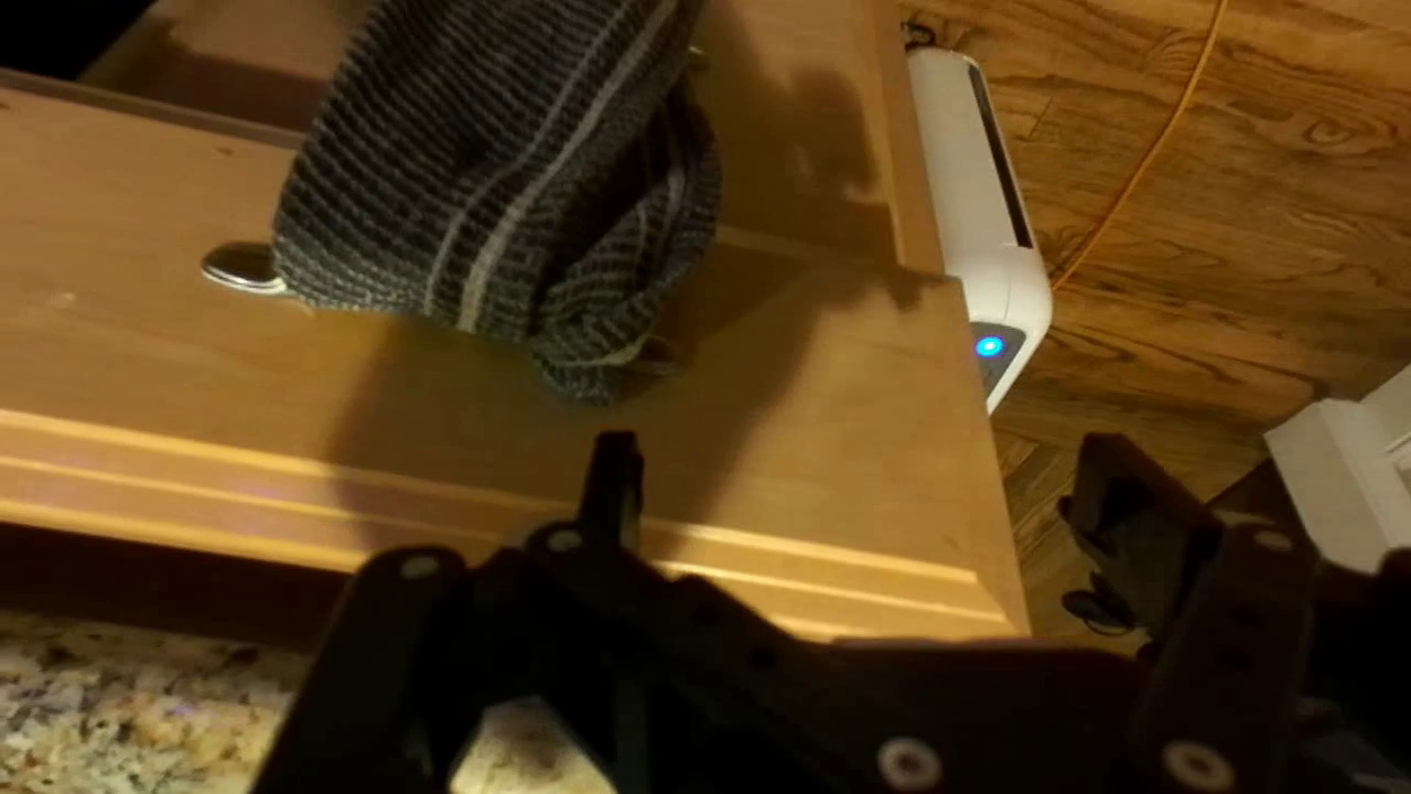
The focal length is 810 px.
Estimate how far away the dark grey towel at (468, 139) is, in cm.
20.0
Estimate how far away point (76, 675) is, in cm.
16.1
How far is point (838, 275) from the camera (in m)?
0.271
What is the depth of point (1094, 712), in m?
0.086
